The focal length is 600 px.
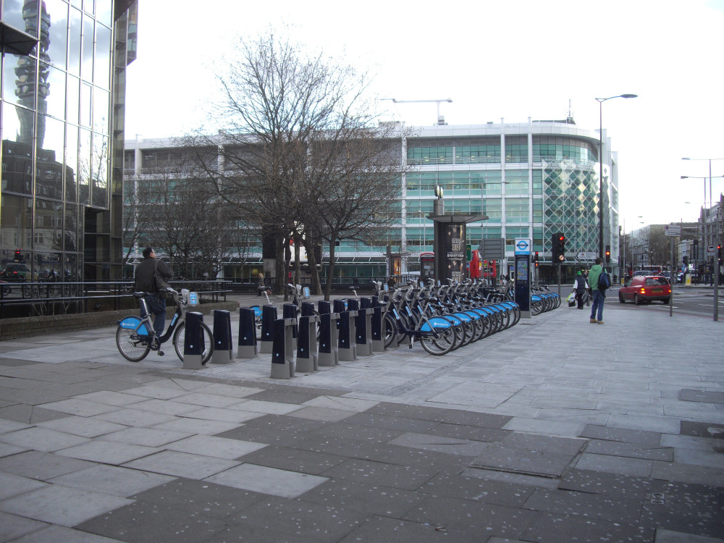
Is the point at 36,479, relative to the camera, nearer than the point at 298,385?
Yes

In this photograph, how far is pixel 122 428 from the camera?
562cm

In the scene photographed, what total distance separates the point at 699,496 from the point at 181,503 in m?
3.42

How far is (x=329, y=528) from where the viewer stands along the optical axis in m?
3.51

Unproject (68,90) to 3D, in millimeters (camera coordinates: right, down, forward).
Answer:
(-8893, -5494, 18281)

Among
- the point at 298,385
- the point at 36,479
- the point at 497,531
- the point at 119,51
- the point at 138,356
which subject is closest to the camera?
the point at 497,531

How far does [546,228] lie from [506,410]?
6666 centimetres

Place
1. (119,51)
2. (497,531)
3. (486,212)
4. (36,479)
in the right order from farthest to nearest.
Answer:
(486,212) → (119,51) → (36,479) → (497,531)

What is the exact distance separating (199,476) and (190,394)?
3.01 meters

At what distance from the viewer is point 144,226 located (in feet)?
113

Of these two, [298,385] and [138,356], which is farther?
[138,356]

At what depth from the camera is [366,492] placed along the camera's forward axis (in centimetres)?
408

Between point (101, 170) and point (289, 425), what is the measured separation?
17.1 metres

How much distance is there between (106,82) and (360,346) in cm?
1475

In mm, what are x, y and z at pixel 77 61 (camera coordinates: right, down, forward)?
(-8770, -6491, 18625)

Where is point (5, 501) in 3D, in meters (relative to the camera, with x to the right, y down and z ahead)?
(-2.27, 1.47, 3.85)

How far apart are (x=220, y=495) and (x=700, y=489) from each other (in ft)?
10.8

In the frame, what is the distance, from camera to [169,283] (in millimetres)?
18297

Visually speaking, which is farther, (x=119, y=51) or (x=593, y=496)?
(x=119, y=51)

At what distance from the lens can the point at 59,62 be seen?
17.9m

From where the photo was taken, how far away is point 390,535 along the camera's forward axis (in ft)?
11.3

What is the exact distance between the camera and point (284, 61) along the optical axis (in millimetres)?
27125

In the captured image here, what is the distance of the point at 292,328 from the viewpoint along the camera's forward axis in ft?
28.5
